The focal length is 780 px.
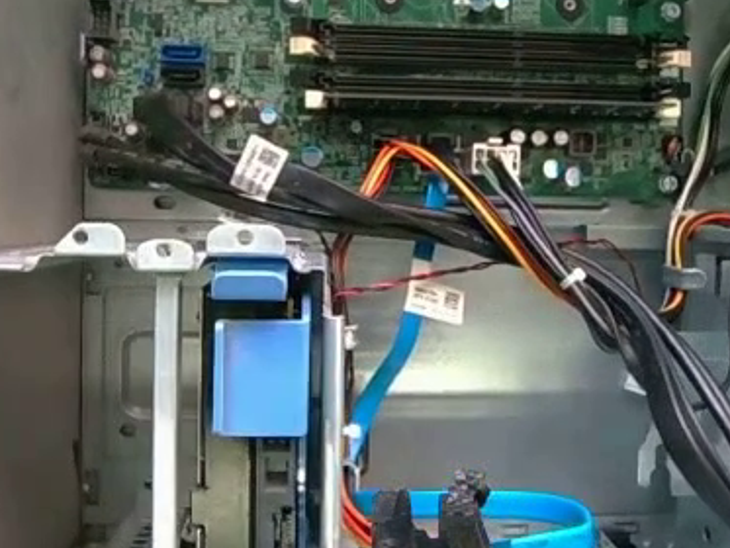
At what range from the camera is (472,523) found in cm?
14.8

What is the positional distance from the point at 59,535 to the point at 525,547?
0.609 ft

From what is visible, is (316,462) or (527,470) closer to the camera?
(316,462)

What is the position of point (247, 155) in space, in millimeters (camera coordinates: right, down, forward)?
(-36, -37, 239)

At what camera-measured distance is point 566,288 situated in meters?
0.265

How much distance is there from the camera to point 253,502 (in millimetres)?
185

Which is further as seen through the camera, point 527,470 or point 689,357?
point 527,470

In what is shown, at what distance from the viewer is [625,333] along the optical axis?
26.4 centimetres

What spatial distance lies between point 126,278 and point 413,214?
134 mm

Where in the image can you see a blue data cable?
(572, 541)

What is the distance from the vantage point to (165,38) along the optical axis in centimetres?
30.3

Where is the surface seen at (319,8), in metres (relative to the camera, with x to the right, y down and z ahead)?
(-0.018, -0.107, 0.307)

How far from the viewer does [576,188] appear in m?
0.319

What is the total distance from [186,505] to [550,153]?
0.671 feet

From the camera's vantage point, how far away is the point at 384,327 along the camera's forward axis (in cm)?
33.0

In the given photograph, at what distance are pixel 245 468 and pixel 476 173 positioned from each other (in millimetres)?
153

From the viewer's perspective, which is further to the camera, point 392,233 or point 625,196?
point 625,196

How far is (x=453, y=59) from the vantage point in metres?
0.304
